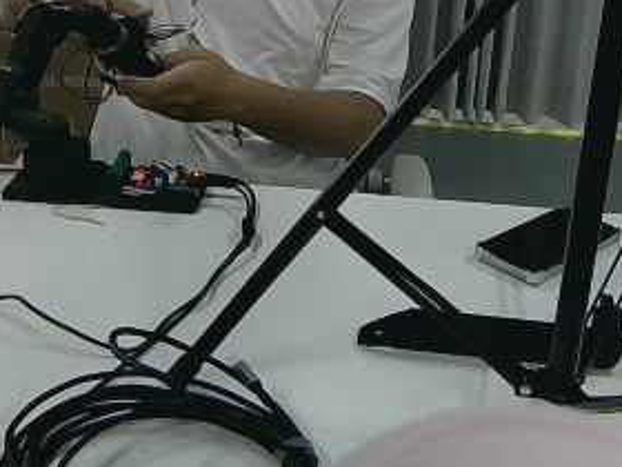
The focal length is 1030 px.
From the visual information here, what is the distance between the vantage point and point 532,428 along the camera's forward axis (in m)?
0.13

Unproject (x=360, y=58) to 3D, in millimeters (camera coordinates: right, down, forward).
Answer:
(72, -255, 1503)

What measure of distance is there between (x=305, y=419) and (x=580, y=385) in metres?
0.21

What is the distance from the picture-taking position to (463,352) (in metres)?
0.87

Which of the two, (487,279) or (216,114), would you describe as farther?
(216,114)

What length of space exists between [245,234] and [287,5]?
53.3 cm

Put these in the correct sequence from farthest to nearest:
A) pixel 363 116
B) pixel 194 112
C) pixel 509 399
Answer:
1. pixel 363 116
2. pixel 194 112
3. pixel 509 399

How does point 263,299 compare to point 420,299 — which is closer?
point 420,299

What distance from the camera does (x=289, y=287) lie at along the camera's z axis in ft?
3.17

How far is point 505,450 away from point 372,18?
141.3 centimetres

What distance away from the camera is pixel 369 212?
1.11 m

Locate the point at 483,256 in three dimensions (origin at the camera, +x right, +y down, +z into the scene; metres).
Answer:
(0.171, 0.024, 1.019)

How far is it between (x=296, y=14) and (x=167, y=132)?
0.25m

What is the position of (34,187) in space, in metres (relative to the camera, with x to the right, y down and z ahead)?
(-0.284, -0.048, 1.107)

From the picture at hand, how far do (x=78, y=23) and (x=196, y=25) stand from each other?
0.28m

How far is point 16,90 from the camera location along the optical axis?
115.2cm

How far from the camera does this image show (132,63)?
1274 millimetres

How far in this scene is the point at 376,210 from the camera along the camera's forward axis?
1.12 m

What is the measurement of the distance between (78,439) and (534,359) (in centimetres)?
35.2

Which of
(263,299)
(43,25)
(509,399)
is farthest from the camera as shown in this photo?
(43,25)

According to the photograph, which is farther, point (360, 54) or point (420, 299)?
point (360, 54)

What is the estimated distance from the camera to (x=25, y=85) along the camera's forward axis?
116.4 cm

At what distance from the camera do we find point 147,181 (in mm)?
1114
